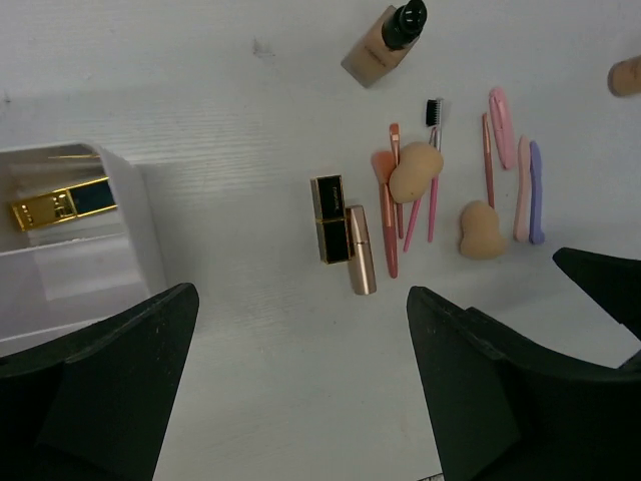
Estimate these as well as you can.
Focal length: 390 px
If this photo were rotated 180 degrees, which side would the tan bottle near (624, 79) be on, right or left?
left
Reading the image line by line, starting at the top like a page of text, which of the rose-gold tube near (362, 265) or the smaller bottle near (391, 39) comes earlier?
the smaller bottle
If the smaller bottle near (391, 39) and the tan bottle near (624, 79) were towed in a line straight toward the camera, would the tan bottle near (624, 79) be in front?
no
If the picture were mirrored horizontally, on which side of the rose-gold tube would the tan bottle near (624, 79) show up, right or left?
left
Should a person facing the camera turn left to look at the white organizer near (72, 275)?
no
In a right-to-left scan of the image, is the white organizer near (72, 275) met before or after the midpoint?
after
